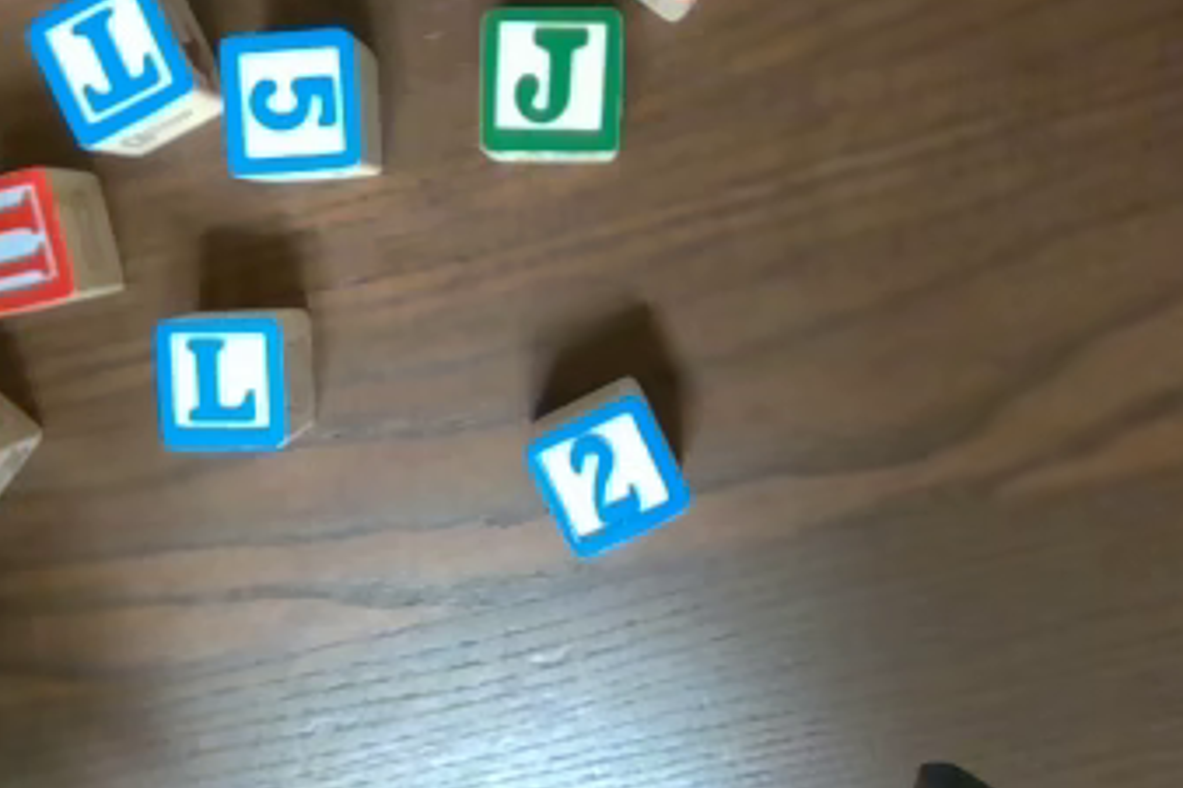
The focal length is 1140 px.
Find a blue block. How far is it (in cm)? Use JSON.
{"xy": [600, 457], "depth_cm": 25.7}
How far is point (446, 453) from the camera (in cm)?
29.2
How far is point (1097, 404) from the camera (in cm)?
27.3
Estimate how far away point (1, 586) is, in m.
0.311
